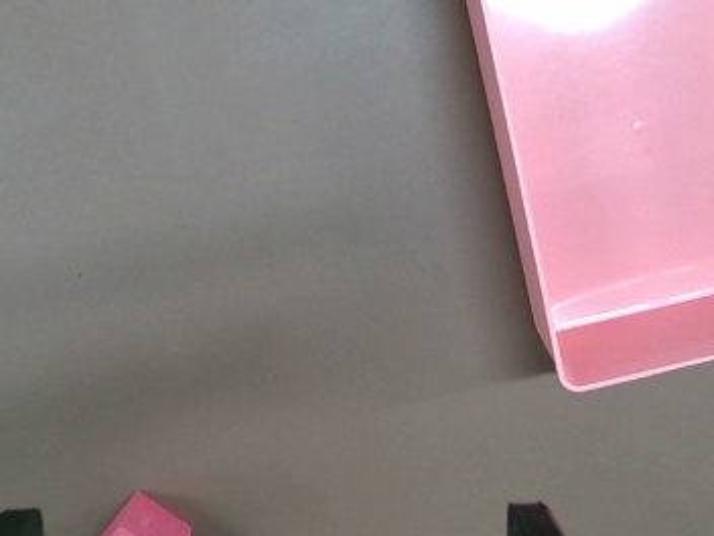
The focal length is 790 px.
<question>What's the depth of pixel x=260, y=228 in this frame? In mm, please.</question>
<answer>It's 635mm away.</answer>
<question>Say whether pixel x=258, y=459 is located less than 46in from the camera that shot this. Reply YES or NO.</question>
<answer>YES.</answer>
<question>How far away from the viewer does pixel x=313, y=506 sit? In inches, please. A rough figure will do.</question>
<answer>That's 27in.</answer>
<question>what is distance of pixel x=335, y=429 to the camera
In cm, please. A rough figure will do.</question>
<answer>Approximately 68cm.</answer>
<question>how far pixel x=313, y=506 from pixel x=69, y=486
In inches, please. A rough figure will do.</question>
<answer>The distance is about 8in.</answer>
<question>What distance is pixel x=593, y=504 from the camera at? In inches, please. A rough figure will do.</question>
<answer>Roughly 28in.</answer>
